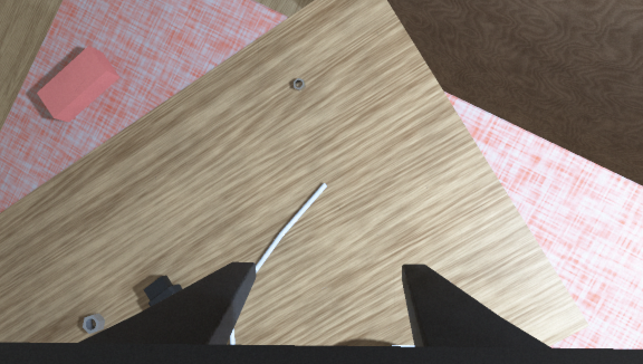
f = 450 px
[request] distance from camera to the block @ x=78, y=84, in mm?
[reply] Its depth is about 455 mm.
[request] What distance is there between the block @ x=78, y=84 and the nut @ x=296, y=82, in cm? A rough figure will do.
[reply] They're about 21 cm apart.
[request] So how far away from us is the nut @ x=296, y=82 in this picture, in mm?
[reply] Around 416 mm.
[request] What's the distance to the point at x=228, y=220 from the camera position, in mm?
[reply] I'd say 425 mm.
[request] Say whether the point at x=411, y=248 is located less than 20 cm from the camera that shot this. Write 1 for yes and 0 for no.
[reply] 0
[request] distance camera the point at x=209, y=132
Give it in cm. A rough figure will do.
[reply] Close to 44 cm.
